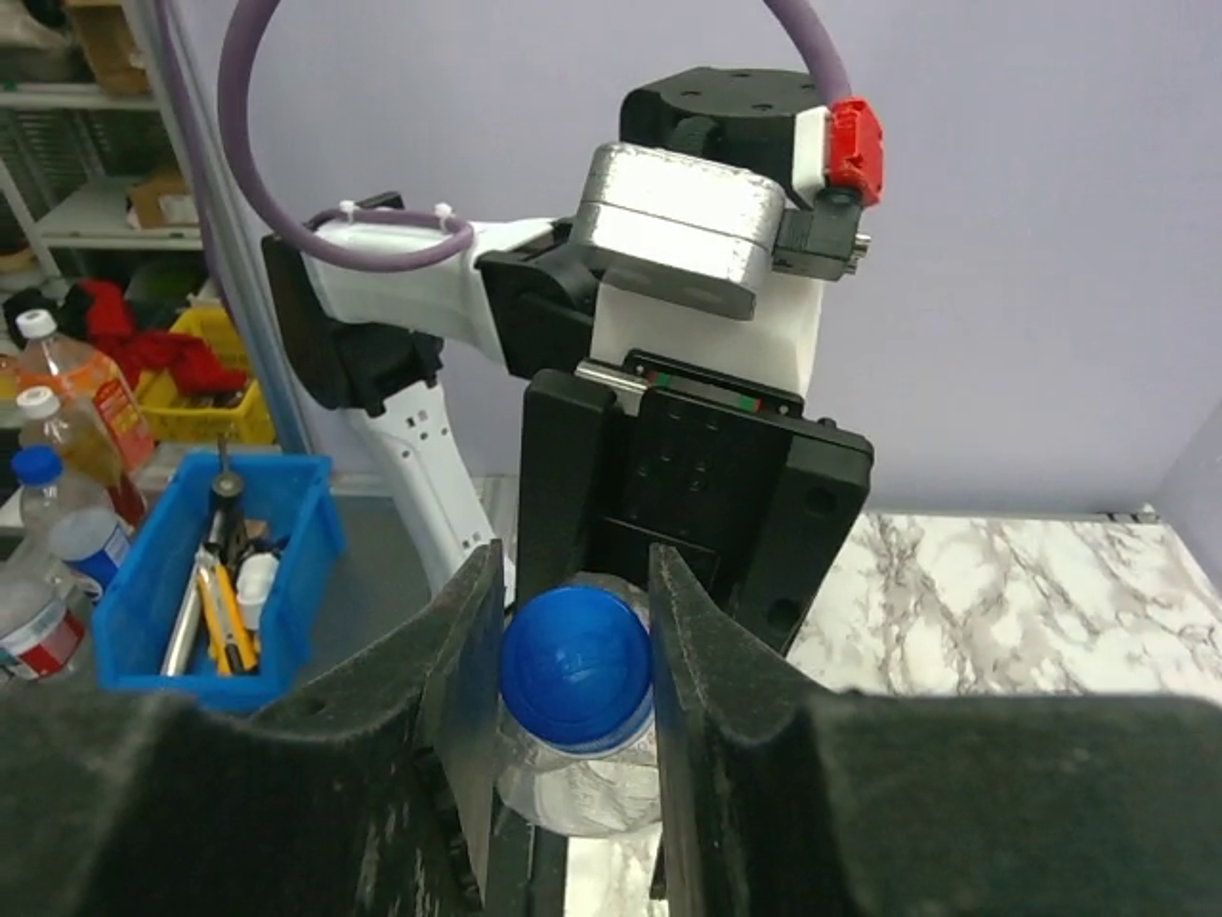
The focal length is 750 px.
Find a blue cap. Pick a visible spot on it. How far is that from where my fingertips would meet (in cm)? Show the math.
Where the fingertips would meet: pixel (587, 562), depth: about 14.9 cm
Blue cap: pixel (575, 648), depth: about 13.8 cm
Ahead = object depth - fingertip depth = 13.8 - 14.9 = -1.1 cm
Right of the fingertips: about -0.2 cm
Down from the fingertips: about 1.5 cm
Total distance = sqrt(ahead^2 + right^2 + down^2) = sqrt((-1.1)^2 + (-0.2)^2 + 1.5^2) = 1.9 cm
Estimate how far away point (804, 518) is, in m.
0.183
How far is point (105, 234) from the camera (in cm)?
218.0
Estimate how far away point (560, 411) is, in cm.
18.8
